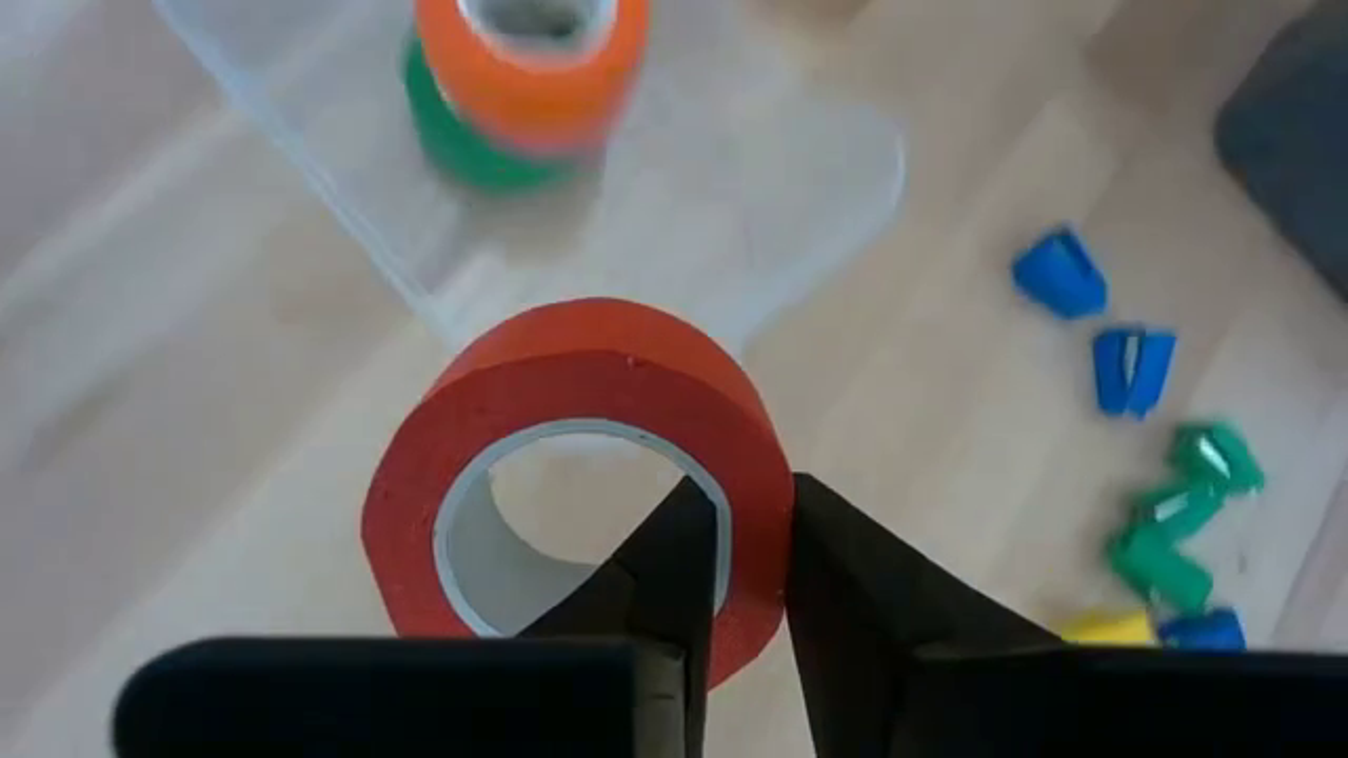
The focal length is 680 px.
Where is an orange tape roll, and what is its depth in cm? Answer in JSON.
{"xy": [536, 60], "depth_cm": 18.1}
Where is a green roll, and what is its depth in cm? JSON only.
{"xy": [470, 158], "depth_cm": 23.5}
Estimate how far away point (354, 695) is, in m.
0.035
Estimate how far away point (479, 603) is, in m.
0.100
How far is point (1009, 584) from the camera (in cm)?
27.9
